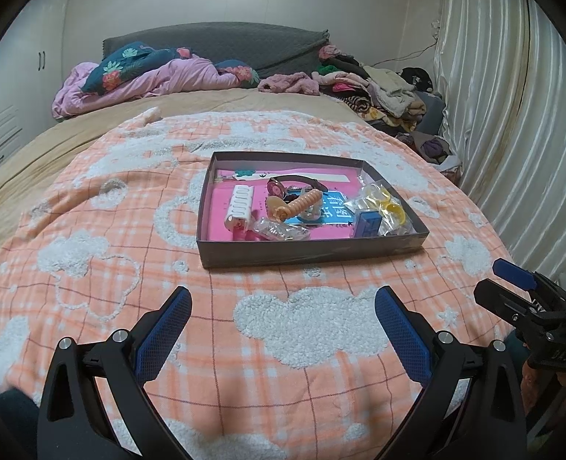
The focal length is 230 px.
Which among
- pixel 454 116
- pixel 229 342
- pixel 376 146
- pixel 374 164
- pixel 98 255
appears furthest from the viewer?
pixel 454 116

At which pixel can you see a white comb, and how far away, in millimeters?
(240, 203), 261 millimeters

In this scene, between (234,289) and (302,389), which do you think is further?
(234,289)

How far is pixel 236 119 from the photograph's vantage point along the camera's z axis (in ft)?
2.146

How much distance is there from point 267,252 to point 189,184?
203mm

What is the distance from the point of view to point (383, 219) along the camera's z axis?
28.5 centimetres

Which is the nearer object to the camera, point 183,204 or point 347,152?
point 183,204

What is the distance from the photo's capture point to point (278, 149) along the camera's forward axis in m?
0.505

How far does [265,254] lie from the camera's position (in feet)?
0.762

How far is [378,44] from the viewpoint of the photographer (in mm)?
1584

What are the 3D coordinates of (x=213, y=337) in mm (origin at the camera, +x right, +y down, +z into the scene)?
(-62, 97, 180)

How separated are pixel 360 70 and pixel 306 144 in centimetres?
158.0

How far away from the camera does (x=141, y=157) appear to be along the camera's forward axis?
40.0cm

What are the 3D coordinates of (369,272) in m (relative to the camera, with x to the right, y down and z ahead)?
(0.107, 0.053, 0.263)

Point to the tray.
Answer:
(312, 251)

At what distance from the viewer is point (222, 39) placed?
4.528 ft

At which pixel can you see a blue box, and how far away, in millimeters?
(368, 223), 268 millimeters

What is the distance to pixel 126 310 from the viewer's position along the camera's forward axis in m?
0.173

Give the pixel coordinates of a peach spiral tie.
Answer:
[301, 207]

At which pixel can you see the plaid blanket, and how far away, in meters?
(99, 288), 0.180 meters

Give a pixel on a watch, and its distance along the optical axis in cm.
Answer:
(293, 183), 38.2 cm

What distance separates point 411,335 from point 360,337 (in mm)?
151

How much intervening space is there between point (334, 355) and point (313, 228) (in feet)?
0.553
